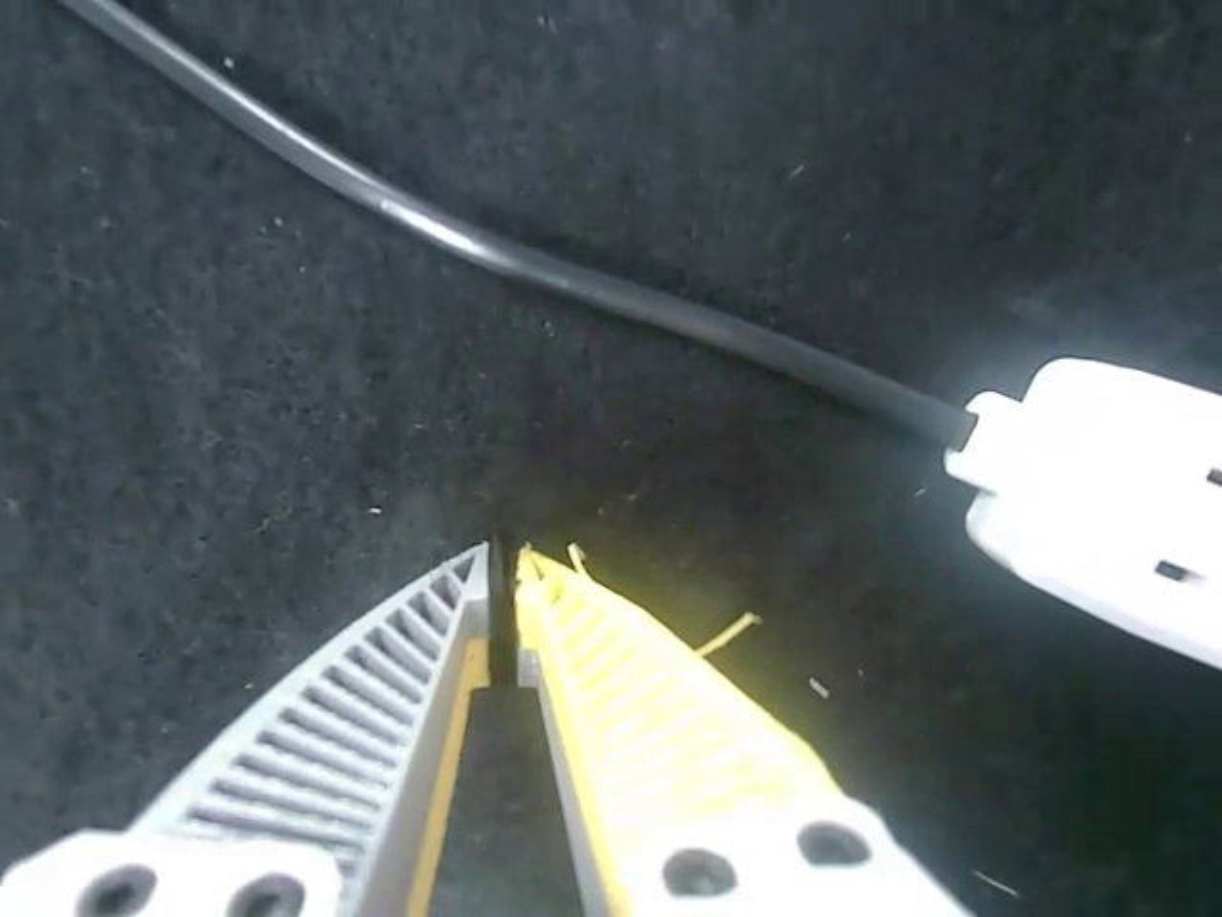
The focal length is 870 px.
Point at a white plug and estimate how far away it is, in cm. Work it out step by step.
Location: (1096, 472)
Endpoints: (1083, 360), (1083, 608)
Size in the image = 608 - 360 = 248 px
Real size ≈ 2.9 cm
Depth = focal length × real size / size in the image = 870 × 2.9 / 248 = 10.2 cm
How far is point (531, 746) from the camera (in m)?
0.123
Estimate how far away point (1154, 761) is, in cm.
12.1
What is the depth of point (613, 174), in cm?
11.3
